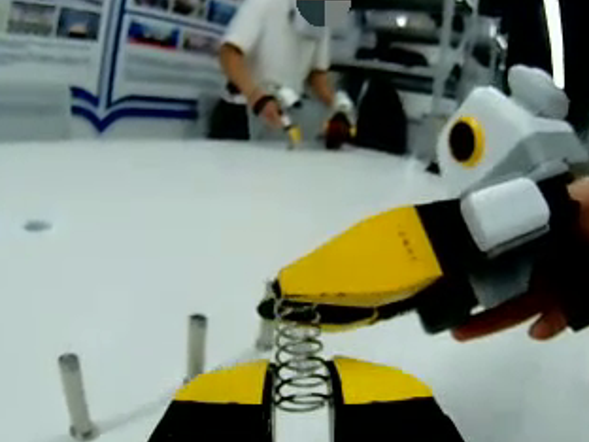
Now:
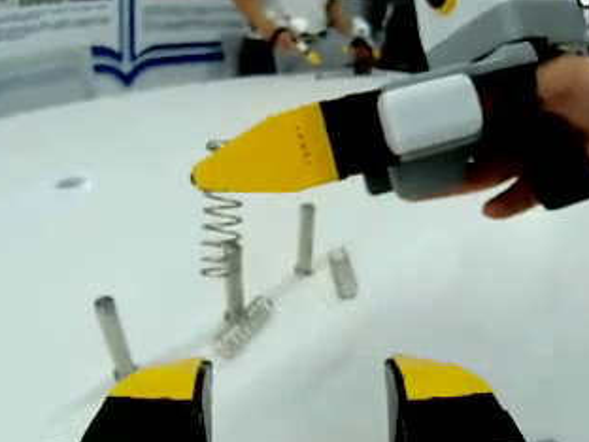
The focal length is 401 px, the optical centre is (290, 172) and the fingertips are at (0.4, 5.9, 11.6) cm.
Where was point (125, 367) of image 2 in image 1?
[82, 425]
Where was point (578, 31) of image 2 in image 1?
[581, 152]
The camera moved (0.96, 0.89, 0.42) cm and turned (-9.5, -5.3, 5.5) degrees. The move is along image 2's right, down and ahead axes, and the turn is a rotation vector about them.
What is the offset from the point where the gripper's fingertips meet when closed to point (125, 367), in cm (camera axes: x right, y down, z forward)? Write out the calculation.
Same point in image 1: (82, 425)
Lens distortion: too large to triangulate
Estimated depth ≈ 19.2 cm
Right of the camera ≈ -9.3 cm
Down from the camera ≈ 10.9 cm
Offset = (right, down, depth) − fingertips = (-9.3, 10.9, 19.2) − (0.4, 5.9, 11.6) = (-9.7, 5.0, 7.6) cm
Between the fingers? no
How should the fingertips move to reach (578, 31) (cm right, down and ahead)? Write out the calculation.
Same point in image 1: (581, 152)
Lens distortion: too large to triangulate
Estimated depth ≈ 13.4 cm
Right of the camera ≈ 12.6 cm
Down from the camera ≈ -6.2 cm
Offset = (right, down, depth) − fingertips = (12.6, -6.2, 13.4) − (0.4, 5.9, 11.6) = (12.2, -12.1, 1.8) cm
Between the fingers? no
